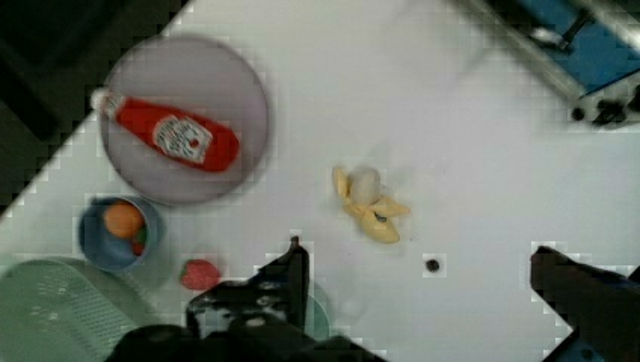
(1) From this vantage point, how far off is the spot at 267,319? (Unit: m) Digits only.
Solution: 0.103
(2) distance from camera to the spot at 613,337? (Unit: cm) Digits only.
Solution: 12.2
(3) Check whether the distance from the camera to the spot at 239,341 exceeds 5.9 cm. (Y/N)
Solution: Y
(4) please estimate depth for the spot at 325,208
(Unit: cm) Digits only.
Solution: 60.4
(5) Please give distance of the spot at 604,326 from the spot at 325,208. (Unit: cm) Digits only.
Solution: 48.4
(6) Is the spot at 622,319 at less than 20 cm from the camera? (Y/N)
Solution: Y
